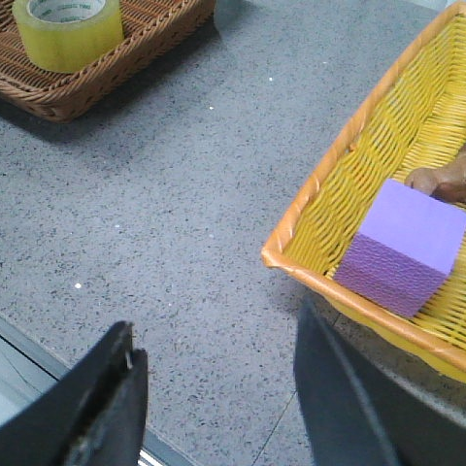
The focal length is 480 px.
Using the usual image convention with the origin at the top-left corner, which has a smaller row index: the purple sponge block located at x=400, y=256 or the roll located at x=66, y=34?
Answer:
the roll
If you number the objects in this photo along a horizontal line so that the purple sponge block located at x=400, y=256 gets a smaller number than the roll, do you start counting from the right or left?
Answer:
right
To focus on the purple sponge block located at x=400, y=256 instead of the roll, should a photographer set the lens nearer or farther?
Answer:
nearer
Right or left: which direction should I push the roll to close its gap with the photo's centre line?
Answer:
right
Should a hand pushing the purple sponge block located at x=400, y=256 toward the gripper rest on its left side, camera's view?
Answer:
no
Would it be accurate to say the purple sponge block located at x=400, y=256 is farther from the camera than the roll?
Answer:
no
